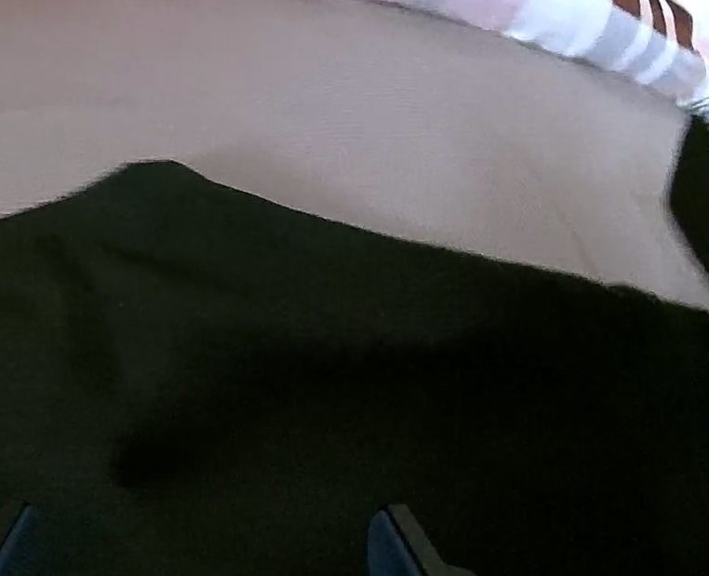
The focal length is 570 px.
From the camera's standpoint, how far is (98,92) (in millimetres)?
278

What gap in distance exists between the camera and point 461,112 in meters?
0.383

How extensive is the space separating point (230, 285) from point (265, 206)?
0.041 metres

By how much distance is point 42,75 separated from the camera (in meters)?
0.278

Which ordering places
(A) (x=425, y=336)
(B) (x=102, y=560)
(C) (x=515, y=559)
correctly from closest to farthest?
(B) (x=102, y=560) < (C) (x=515, y=559) < (A) (x=425, y=336)

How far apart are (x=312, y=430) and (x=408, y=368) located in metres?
0.043

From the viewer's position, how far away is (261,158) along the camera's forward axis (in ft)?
0.894

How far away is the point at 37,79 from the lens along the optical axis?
0.275 meters

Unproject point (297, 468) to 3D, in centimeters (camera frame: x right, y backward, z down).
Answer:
(-1.5, -15.4, 5.0)

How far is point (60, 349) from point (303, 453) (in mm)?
76

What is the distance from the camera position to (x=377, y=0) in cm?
50.2

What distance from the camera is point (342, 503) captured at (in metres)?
0.153

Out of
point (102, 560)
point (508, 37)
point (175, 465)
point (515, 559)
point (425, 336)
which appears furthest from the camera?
point (508, 37)

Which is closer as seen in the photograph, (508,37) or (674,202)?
(674,202)

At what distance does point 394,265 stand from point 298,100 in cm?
15.0

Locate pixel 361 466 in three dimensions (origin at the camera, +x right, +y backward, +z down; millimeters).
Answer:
(3, -162, 51)

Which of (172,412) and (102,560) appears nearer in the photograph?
(102,560)

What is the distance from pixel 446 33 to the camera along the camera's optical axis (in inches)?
19.74

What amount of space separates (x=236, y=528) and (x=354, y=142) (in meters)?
0.222

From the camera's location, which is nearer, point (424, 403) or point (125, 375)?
point (125, 375)

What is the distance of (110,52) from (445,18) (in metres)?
0.349

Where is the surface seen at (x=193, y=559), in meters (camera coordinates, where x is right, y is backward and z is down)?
(-0.038, -0.128, 0.068)

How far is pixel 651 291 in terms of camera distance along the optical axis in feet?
1.038
